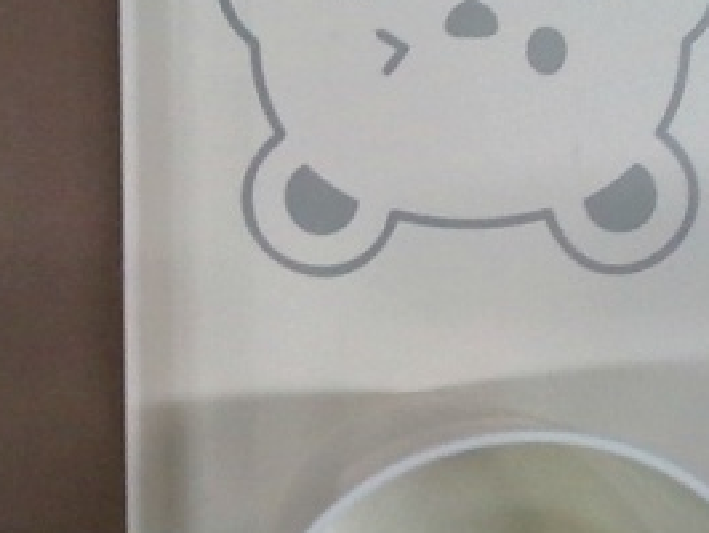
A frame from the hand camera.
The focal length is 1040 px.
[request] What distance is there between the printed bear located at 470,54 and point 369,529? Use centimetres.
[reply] about 9.9 cm
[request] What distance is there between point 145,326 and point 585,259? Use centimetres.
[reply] about 9.2 cm
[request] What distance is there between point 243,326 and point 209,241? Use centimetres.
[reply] about 1.9 cm
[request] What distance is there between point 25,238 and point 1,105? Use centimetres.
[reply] about 2.8 cm
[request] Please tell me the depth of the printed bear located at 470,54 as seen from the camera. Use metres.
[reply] about 0.213 m
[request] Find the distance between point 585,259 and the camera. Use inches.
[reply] about 8.5 in
